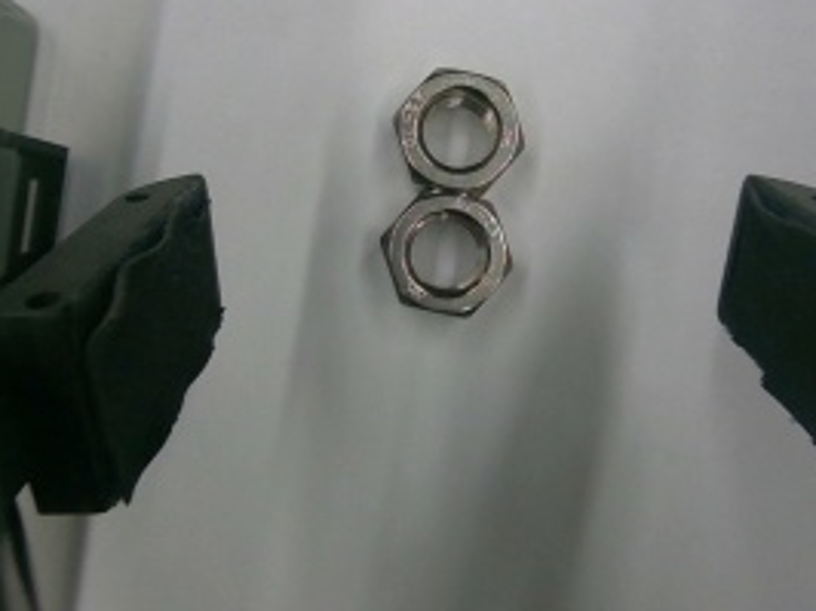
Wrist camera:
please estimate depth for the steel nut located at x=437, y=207 4.7 inches
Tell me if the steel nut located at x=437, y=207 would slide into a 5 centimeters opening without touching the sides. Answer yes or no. Yes
